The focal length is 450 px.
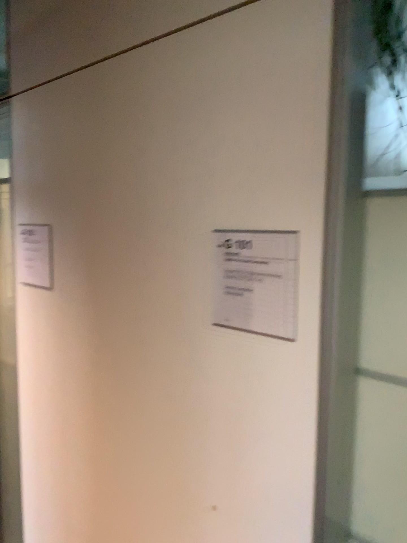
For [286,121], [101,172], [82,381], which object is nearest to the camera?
[286,121]

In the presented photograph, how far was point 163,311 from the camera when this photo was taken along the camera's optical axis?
3.70ft

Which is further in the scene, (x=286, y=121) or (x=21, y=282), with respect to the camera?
(x=21, y=282)

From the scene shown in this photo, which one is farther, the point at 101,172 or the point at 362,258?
the point at 101,172

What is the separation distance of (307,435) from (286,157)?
0.54 metres

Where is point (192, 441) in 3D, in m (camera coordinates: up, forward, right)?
(-0.43, 1.09, -0.02)

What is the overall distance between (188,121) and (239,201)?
0.24 m

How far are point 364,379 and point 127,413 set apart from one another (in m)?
0.69

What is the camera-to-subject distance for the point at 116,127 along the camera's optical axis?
122cm

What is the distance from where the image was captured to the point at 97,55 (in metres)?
1.27

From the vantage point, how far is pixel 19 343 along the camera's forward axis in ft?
5.87

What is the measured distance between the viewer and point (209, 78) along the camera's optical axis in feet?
3.20

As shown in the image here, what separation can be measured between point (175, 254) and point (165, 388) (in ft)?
1.13

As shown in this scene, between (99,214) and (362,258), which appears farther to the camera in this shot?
(99,214)

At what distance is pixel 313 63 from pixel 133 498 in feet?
3.95

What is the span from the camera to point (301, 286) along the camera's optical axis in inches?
33.8

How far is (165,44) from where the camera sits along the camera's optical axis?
107 centimetres

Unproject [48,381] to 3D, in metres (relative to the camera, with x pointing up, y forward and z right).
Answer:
(-0.41, 1.61, -0.55)

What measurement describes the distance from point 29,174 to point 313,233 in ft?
3.81

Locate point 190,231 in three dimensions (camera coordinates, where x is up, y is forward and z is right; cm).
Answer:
(8, 104, -3)

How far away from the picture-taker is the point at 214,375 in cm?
102

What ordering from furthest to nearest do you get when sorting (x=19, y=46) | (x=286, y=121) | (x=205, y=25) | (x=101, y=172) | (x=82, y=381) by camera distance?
(x=19, y=46), (x=82, y=381), (x=101, y=172), (x=205, y=25), (x=286, y=121)

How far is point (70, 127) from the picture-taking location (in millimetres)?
1396
